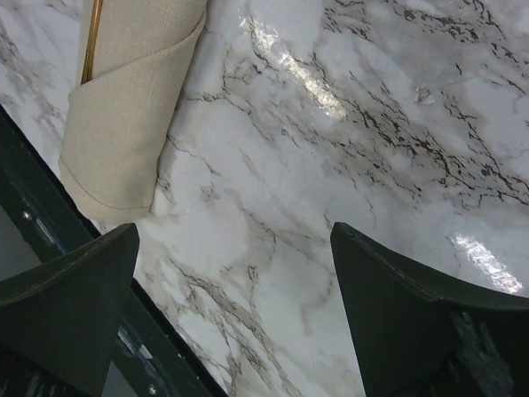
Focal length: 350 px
Operator: Would a 20 cm advance of the TCP along its approach vector fall short of the cloth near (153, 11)? (Y/N)
Robot: N
Operator: How far should you strafe to line up with the cloth? Report lengths in centimeters.
Robot: left 4.2 cm
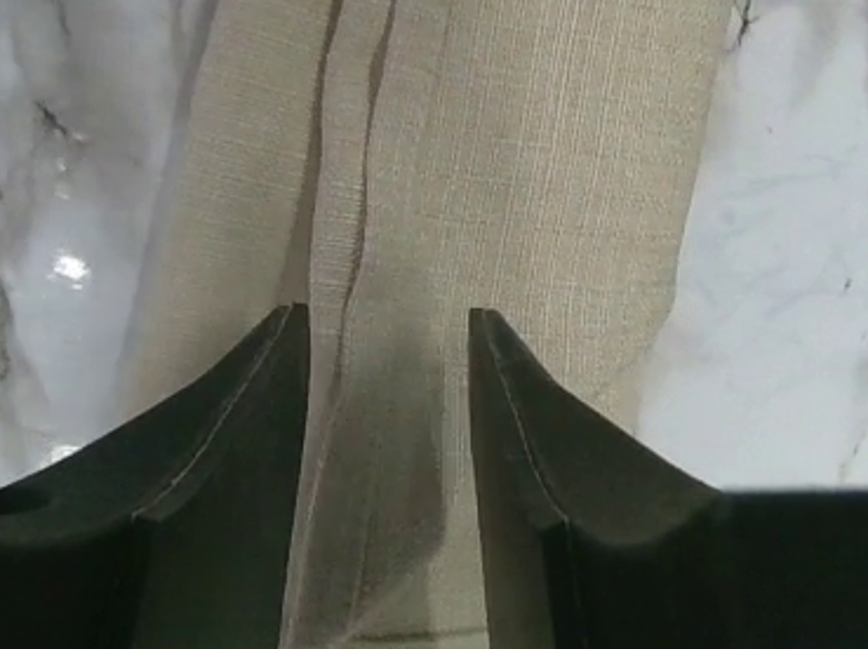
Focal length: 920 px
Operator: Would a 5.3 cm advance of the TCP along its approach vector fall short of the cloth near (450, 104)? (Y/N)
Robot: N
Operator: How far should you strafe to line up with the cloth? Report lengths in centimeters.
Robot: right 1.0 cm
